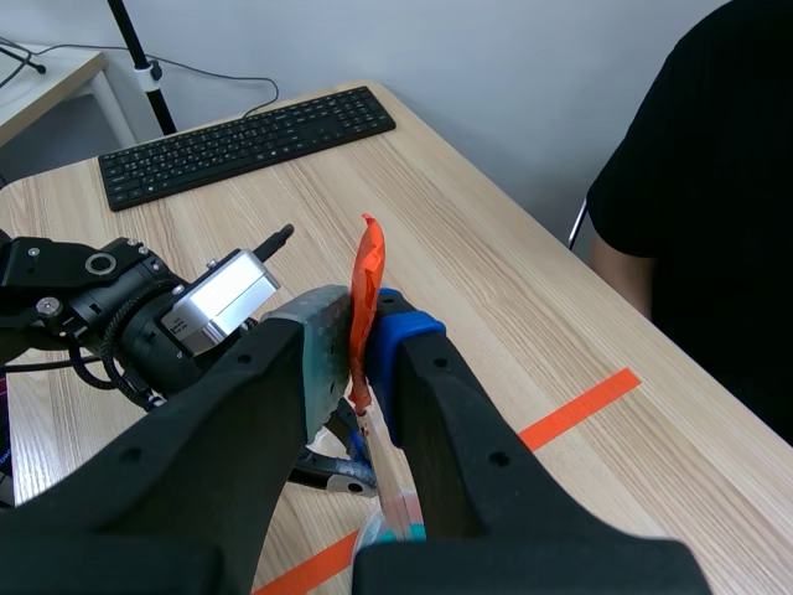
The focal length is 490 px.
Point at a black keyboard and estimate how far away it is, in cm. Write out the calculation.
Location: (155, 170)
Edge pixels: (104, 184), (381, 105)
Apparent size = sqrt((381 - 104)**2 + (184 - 105)**2) = 288 px
Real size ~ 41.7 cm
Distance from the camera = focal length * real size / apparent size = 490 * 41.7 / 288 = 70.9 cm
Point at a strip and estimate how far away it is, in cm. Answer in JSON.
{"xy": [335, 558], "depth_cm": 37.6}
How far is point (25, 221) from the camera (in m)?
0.63
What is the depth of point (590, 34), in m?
0.74
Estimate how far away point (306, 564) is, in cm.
37.4
